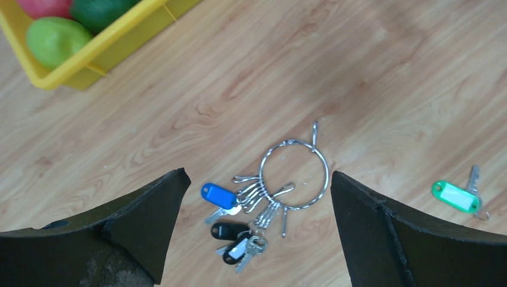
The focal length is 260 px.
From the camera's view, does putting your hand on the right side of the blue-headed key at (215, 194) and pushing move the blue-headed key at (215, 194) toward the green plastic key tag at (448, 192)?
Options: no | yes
no
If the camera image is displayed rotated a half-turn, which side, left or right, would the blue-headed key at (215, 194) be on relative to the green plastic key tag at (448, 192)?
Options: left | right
right
